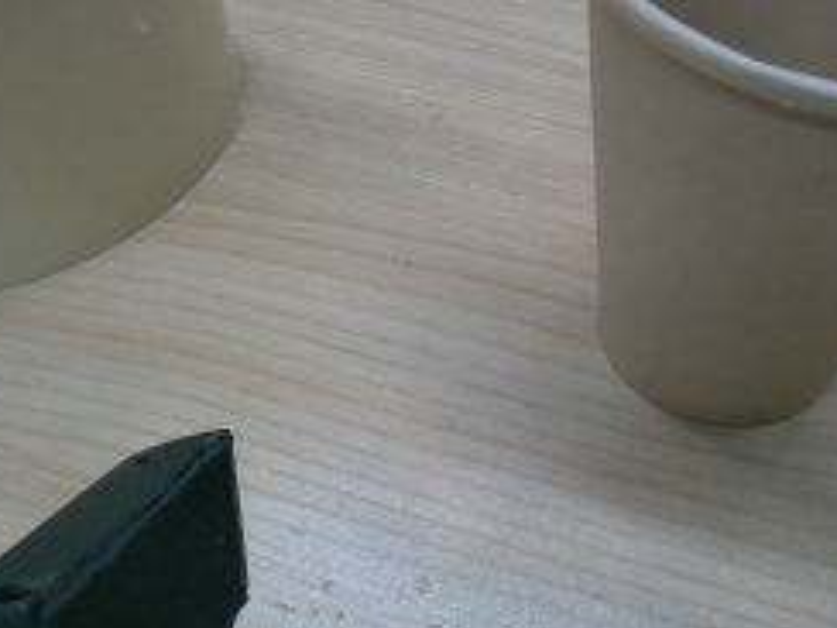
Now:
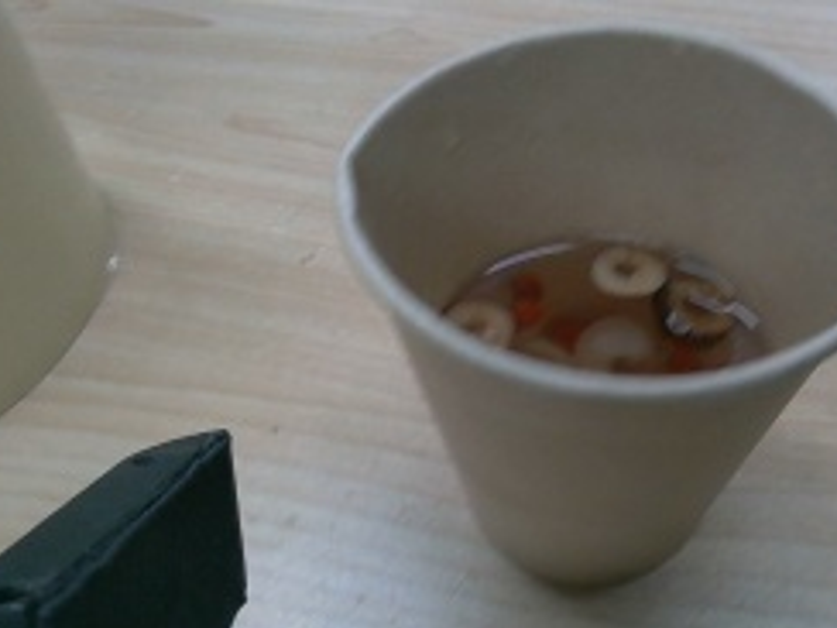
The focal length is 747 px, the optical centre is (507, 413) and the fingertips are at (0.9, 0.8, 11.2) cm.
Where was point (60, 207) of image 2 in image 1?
[209, 33]
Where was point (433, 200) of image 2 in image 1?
out of view
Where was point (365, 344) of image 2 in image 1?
[499, 199]
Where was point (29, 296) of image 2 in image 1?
[175, 114]
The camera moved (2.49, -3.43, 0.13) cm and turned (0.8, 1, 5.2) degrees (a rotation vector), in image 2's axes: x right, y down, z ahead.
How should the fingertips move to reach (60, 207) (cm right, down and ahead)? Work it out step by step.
Match in image 1: (209, 33)
Lens distortion: small
Corrected for the turn = (209, 33) rotated by (-0.8, -1, -5.2) degrees = (163, 72)
Parallax in y = 72 − 207 = -135 px
Pixels from centre = 72 − 413 = -341 px
Depth = (focal length × move down − pixels from centre × move ahead) ÷ parallax = (747 × (-3.43) − (-341) × 0.13) ÷ (-135) = (-2562.21 − (-44.33)) ÷ (-135) = -2517.88 ÷ (-135) = 18.7 cm
Right of the camera = (x − centre x) × depth ÷ focal length = (60 − 507) × 18.7 ÷ 747 = -11.2 cm
Down from the camera = (y − centre y) × depth ÷ focal length = (207 − 413) × 18.7 ÷ 747 = -5.2 cm
Offset = (right, down, depth) − fingertips = (-11.2, -5.2, 18.7) − (0.9, 0.8, 11.2) = (-12.1, -6.0, 7.5) cm
Between the fingers? no
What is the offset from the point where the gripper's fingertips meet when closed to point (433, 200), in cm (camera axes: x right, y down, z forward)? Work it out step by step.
Match in image 1: out of view, so can't triangulate
Depth by eye ≈ 12.4 cm
Right of the camera = (x − centre x) × depth ÷ focal length = (433 − 507) × 12.4 ÷ 747 = -1.2 cm
Down from the camera = (y − centre y) × depth ÷ focal length = (200 − 413) × 12.4 ÷ 747 = -3.5 cm
Offset = (right, down, depth) − fingertips = (-1.2, -3.5, 12.4) − (0.9, 0.8, 11.2) = (-2.1, -4.3, 1.2) cm
Between the fingers? no
